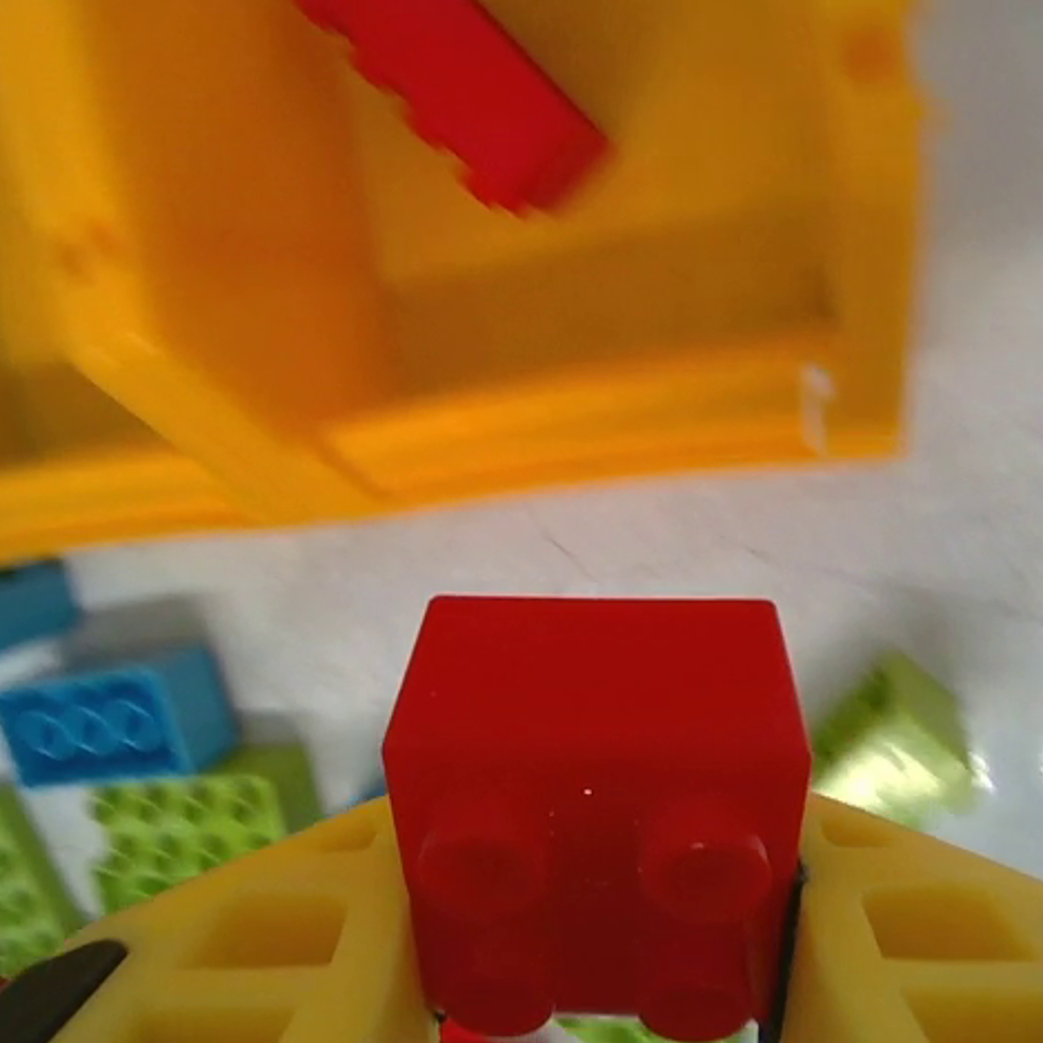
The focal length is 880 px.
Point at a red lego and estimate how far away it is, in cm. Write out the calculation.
Pixel: (601, 757)
Edges: (394, 817), (798, 821)
Size in the image = sqrt((798 - 394)^2 + (821 - 817)^2) = 404 px
Actual size: about 3.1 cm
Distance from the camera = focal length * actual size / size in the image = 880 * 3.1 / 404 = 6.8 cm
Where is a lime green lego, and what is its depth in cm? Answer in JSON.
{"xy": [7, 877], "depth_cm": 28.2}
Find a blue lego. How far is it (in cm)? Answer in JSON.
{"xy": [145, 717], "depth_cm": 23.2}
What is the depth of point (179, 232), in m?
0.144
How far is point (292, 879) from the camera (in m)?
0.071
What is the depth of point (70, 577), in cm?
25.7
